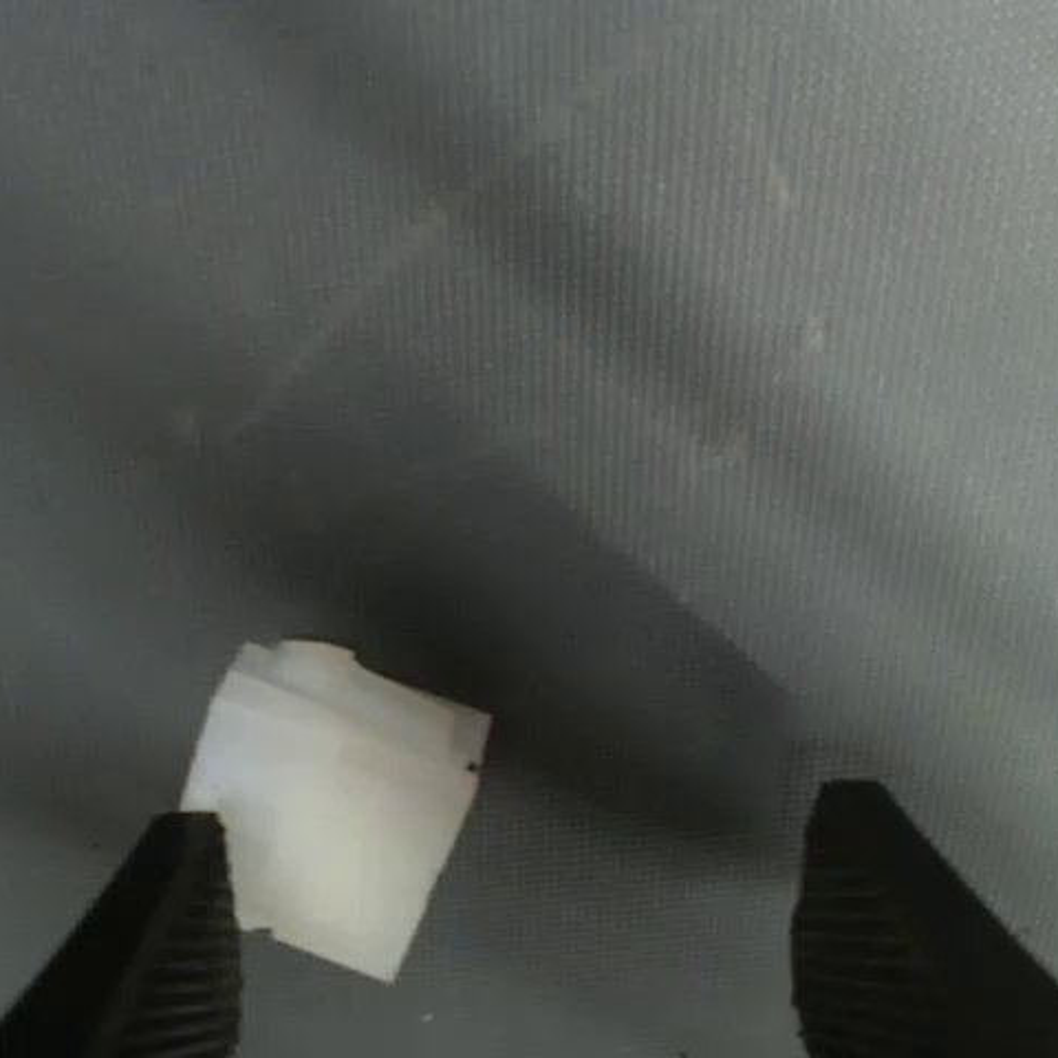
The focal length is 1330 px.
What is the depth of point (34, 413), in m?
0.113
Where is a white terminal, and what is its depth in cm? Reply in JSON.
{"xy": [338, 772], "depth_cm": 11.7}
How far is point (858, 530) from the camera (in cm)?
11.2
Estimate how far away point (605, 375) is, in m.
0.107
